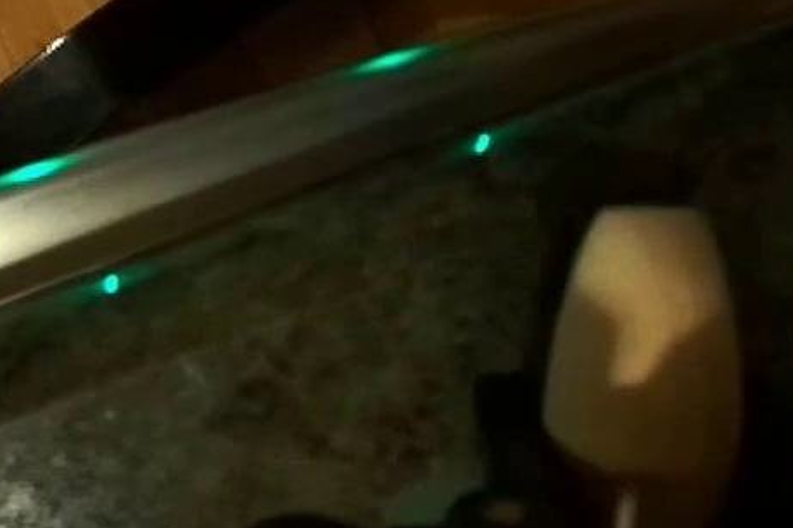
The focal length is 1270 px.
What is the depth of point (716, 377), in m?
0.146
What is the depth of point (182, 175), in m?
0.236
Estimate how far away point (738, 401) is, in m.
0.149
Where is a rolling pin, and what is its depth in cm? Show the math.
Position in the image: (643, 344)
Endpoints: (570, 464), (736, 464)
Size in the image = 736 - 570 = 166 px
Physical size ≈ 1.9 cm
Depth = focal length · physical size / size in the image = 1270 · 1.9 / 166 = 14.5 cm
